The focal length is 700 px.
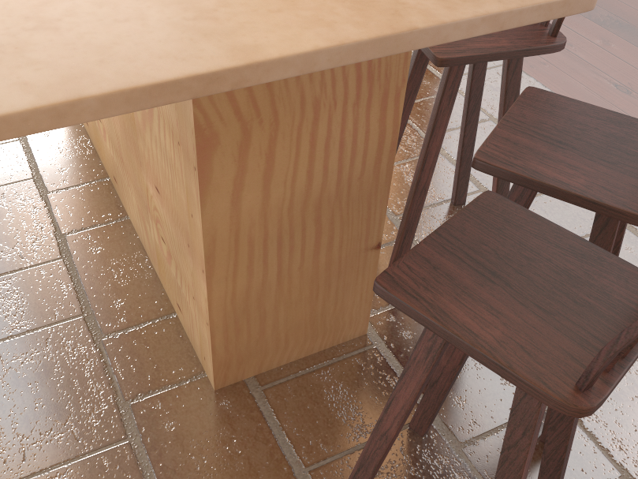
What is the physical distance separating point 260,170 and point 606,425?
1.30 m

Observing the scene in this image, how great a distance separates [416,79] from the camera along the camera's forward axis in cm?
230

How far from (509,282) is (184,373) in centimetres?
119

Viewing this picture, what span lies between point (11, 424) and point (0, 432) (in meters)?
0.04

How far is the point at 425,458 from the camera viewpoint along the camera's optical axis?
197cm

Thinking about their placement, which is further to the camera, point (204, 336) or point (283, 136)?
point (204, 336)

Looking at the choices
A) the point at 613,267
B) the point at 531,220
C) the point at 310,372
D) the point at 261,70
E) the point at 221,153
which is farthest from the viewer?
the point at 310,372

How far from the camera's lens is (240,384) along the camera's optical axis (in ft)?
6.95

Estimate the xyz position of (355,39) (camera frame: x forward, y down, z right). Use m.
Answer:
(1.10, -0.31, 0.06)

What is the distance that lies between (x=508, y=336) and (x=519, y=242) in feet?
0.82

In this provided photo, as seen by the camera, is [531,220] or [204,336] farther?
[204,336]

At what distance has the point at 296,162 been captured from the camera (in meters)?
1.68

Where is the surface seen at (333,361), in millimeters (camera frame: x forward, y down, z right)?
(2206, 386, 44)

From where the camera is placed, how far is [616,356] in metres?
1.12

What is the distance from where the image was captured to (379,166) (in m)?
1.83

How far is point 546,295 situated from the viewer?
1275mm

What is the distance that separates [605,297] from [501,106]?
3.55 feet

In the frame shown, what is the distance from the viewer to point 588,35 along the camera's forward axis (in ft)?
13.3

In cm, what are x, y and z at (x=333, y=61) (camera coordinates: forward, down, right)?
(110, -28, 2)

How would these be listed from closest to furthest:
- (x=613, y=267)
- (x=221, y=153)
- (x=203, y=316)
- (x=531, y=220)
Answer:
(x=613, y=267), (x=531, y=220), (x=221, y=153), (x=203, y=316)

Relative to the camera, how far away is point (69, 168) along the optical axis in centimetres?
287

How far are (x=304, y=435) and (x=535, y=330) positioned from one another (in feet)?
3.22
